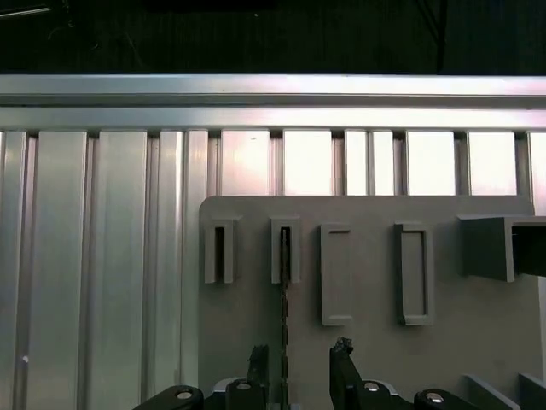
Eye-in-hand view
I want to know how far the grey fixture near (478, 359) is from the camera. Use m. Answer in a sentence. The z-distance from the camera to the grey fixture near (478, 359) is 0.204 m.
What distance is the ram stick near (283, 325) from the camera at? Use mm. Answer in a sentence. The ram stick near (283, 325) is at a depth of 197 mm.
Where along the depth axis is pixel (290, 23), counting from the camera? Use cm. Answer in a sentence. The camera sees pixel (290, 23) at a depth of 104.2 cm.
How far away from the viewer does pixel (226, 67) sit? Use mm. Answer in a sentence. In camera coordinates, pixel (226, 67) has a depth of 1031 mm.
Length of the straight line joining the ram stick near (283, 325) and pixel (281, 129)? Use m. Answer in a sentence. A straight line from the ram stick near (283, 325) to pixel (281, 129) would be 0.121 m long.
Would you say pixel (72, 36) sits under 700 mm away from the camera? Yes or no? no
